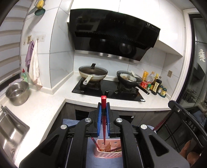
How far into the scene is point (135, 29), counting from the camera?
A. 57.4 cm
B. 27.1 cm
A
Estimate depth: the white counter at (38, 109).
A. 14.3 cm
B. 24.0 cm
C. 40.4 cm
C
Check which of point (74, 65) and point (108, 47) is farther from the camera.
A. point (74, 65)
B. point (108, 47)
A
Who is nearer to the camera, point (149, 107) or point (163, 103)?
A. point (149, 107)
B. point (163, 103)
A
Give me the depth of point (67, 124).
A. 79.7 cm
B. 141.5 cm
C. 44.9 cm
D. 251.4 cm
C
